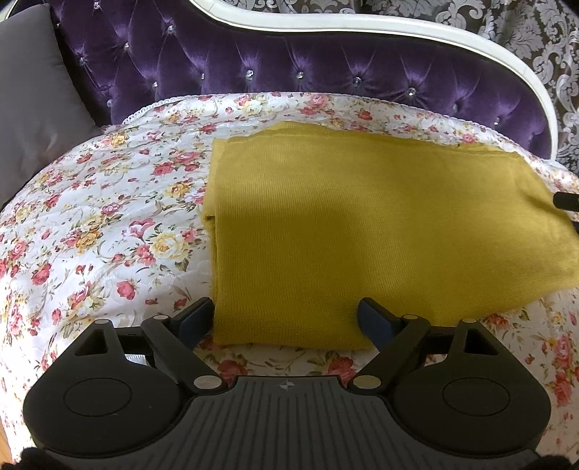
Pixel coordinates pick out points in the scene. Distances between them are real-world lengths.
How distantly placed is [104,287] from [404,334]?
0.180 m

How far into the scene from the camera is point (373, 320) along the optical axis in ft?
0.381

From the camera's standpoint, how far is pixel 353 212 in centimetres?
19.7

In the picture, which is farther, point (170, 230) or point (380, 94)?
point (380, 94)

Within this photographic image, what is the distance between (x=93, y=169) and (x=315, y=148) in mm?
283

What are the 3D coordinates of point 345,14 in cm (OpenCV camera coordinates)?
(10.6, -40.9, 34.8)

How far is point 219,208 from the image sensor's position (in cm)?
19.8

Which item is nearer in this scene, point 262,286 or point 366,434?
point 366,434

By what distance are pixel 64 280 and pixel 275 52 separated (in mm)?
467

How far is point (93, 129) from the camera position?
36.4 cm

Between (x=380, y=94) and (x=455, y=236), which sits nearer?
(x=455, y=236)

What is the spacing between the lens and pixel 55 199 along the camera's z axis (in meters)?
0.234

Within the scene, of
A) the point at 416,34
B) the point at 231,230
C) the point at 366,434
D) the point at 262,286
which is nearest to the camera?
the point at 366,434

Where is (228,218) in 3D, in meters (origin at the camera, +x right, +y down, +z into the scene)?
(-0.041, -0.016, 0.190)

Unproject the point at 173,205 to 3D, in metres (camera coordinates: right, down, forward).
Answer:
(-0.099, -0.032, 0.223)

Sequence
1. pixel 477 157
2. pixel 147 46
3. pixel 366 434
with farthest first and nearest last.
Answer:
pixel 147 46 → pixel 477 157 → pixel 366 434

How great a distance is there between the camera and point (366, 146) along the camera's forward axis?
26.9 centimetres

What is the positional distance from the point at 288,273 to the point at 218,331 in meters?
0.053

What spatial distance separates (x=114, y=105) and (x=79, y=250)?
42.5cm

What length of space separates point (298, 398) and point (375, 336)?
0.069 m

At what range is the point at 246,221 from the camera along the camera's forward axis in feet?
0.618

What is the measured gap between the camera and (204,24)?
14.71 inches

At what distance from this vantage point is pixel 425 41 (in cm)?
32.8
